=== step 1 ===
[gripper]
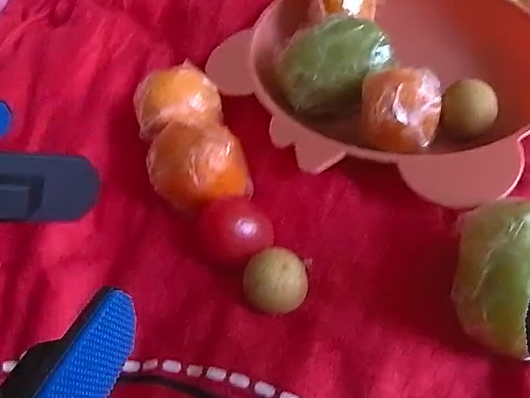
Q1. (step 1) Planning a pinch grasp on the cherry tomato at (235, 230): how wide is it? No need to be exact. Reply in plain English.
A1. I'd estimate 23 mm.

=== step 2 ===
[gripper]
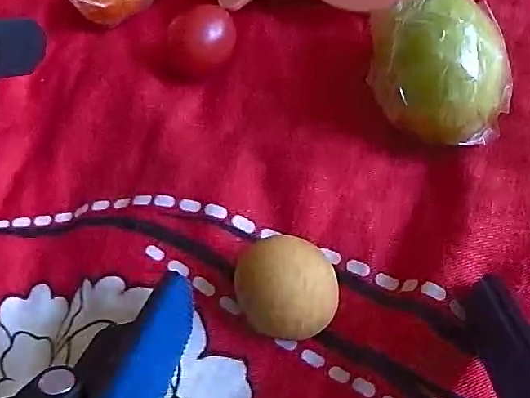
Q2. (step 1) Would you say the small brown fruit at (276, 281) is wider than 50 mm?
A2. no

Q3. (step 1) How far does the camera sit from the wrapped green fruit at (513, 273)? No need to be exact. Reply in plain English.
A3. Depth: 134 mm.

